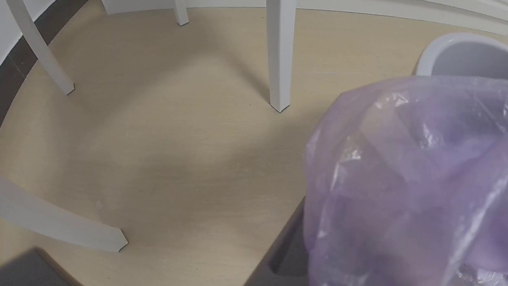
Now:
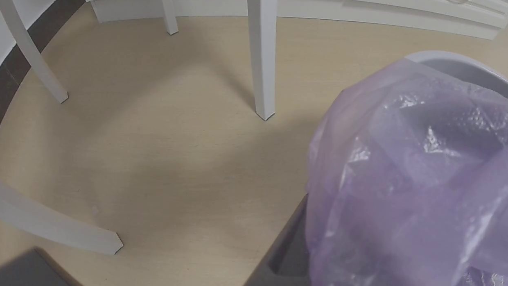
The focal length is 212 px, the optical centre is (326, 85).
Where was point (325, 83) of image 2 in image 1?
[341, 75]
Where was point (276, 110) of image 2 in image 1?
[291, 101]
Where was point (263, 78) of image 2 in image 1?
[280, 66]
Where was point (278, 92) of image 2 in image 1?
[293, 83]
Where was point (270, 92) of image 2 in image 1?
[286, 82]
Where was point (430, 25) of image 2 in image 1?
[444, 19]
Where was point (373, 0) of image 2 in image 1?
out of view
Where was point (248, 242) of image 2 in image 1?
[262, 241]
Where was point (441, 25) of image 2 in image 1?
[456, 19]
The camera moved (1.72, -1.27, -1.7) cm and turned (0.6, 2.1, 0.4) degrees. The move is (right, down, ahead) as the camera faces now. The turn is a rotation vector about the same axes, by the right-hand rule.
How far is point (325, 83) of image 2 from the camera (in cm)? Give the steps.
In image 1: (341, 75)
Lens distortion: small
Without the rotation = (341, 75) rotated by (-0.6, -2.1, -0.4) degrees = (333, 77)
Shift in x = 333 - 325 = 8 px, too small to triangulate
Depth: about 46.5 cm
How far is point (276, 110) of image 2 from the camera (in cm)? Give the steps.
In image 1: (291, 101)
Lens distortion: small
Without the rotation = (291, 101) rotated by (-0.6, -2.1, -0.4) degrees = (283, 104)
Shift in x = 283 - 276 = 7 px, too small to triangulate
Depth: about 39.1 cm
